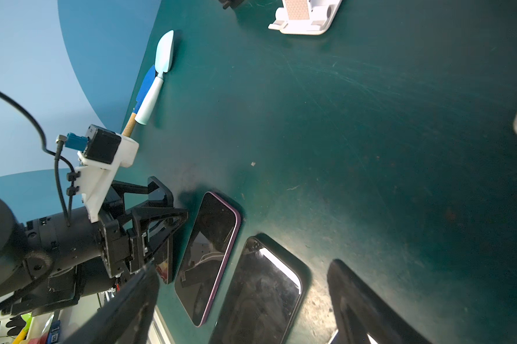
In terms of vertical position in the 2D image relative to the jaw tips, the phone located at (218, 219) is further up.
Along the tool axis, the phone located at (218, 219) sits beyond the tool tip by 13.1cm.
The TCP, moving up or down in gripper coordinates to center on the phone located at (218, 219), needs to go 9.0cm down.
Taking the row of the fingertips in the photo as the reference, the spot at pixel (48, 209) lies above it.
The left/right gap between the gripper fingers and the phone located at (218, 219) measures 2.3cm to the left.
